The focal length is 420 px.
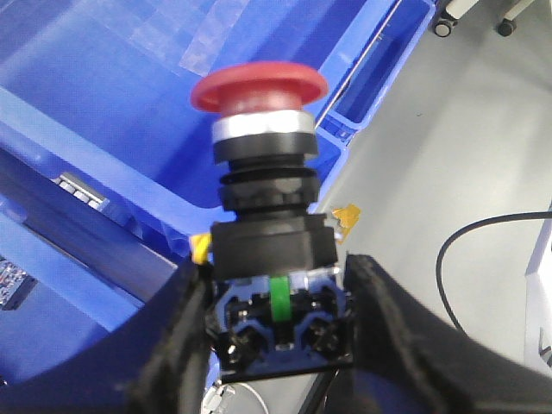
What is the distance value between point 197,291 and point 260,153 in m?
0.036

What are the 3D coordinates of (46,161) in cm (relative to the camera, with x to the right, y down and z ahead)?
(-12.8, -1.4, 23.7)

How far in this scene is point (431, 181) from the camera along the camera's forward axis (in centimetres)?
129.7

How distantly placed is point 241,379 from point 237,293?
0.068 feet

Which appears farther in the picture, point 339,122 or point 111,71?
point 339,122

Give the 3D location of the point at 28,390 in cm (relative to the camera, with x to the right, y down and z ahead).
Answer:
(-3.4, 2.8, 5.8)

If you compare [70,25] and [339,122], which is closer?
[70,25]

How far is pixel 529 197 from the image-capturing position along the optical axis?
4.285ft

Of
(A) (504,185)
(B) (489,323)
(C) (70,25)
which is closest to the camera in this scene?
(C) (70,25)

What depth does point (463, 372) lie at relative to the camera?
2.52 inches

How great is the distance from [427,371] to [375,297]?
2.6 cm

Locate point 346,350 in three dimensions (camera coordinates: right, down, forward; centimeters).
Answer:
(1.7, 4.0, 10.6)

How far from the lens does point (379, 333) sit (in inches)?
3.44

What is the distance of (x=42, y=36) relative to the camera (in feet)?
1.324

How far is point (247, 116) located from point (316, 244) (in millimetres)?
37

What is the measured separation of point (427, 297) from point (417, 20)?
73.5 centimetres

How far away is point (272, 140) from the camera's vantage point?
4.12 inches

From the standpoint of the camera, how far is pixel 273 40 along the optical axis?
46.4 cm

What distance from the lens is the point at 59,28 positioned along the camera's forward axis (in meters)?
0.410

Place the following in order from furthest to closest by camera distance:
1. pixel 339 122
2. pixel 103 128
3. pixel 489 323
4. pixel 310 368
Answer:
pixel 489 323
pixel 339 122
pixel 103 128
pixel 310 368

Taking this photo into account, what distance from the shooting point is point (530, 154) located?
1.361 metres

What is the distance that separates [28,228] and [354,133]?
76.0cm

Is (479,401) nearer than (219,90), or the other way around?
(479,401)
